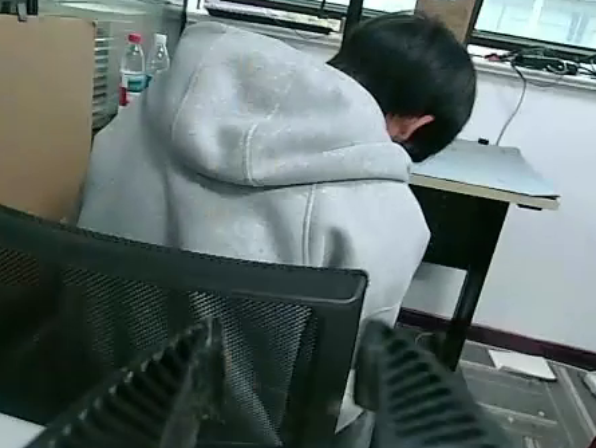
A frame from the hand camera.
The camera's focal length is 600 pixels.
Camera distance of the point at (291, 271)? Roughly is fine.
42 centimetres.
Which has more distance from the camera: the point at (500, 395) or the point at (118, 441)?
The point at (500, 395).
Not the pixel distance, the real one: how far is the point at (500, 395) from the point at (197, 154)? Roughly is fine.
141 centimetres.
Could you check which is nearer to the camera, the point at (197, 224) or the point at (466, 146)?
The point at (197, 224).
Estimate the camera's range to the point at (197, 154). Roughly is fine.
66 centimetres.
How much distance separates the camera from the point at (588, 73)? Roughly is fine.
178 centimetres.
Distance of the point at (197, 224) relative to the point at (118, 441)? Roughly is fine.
58 centimetres.
